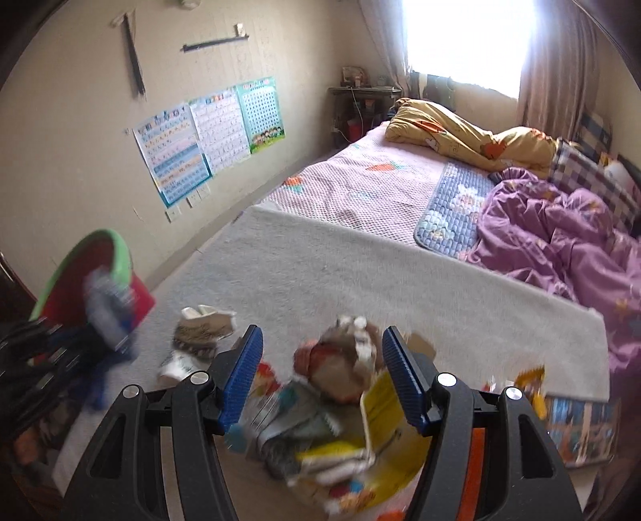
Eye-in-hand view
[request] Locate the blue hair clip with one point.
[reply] I'd need a view that shows the blue hair clip, and this one doesn't.
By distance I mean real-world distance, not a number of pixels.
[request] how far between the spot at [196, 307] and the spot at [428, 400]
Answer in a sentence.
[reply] The direct distance between the spot at [196, 307] and the spot at [428, 400] works out to 22.6 cm.
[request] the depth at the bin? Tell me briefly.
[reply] The camera is separated from the bin by 22.3 cm.
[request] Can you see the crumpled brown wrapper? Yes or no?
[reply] Yes
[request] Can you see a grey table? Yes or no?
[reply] Yes
